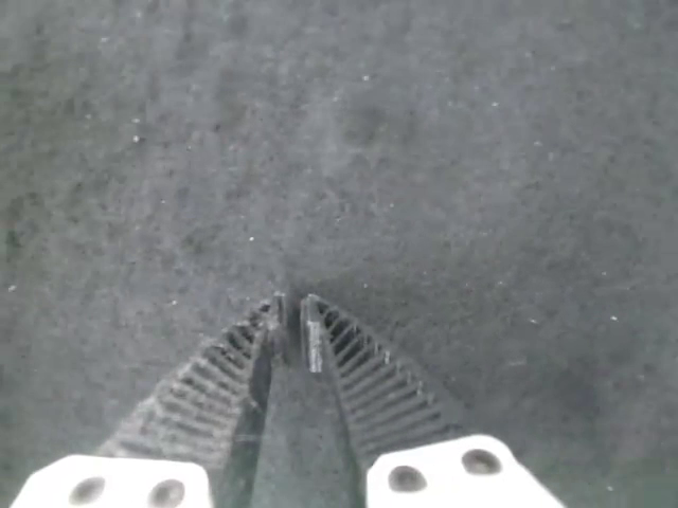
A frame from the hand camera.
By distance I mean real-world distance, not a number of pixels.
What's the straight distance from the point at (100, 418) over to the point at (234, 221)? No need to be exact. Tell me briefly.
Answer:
Somewhere around 7 centimetres.
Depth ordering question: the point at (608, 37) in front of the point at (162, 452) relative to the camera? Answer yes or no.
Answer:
No.
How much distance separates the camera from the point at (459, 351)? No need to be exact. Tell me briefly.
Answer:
Estimated at 12 centimetres.
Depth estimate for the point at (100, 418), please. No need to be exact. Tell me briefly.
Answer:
I'd estimate 13 centimetres.
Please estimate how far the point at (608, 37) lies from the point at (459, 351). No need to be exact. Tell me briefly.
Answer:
8 centimetres or so.
